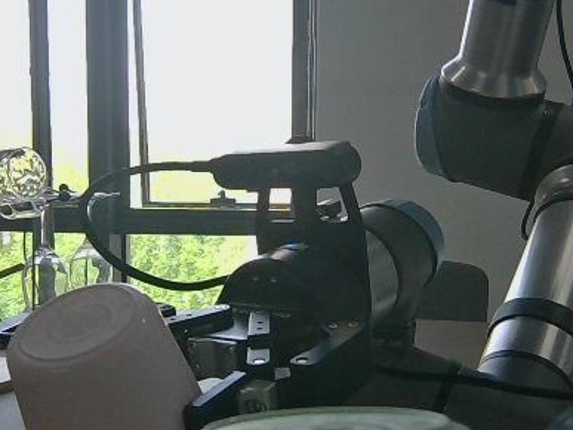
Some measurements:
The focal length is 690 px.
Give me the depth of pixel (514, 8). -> ~27.3 in.
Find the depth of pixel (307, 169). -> ~15.9 in.
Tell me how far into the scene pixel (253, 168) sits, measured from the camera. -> ~16.6 in.
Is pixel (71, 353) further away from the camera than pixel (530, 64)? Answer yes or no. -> No.
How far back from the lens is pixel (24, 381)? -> ~10.8 in.
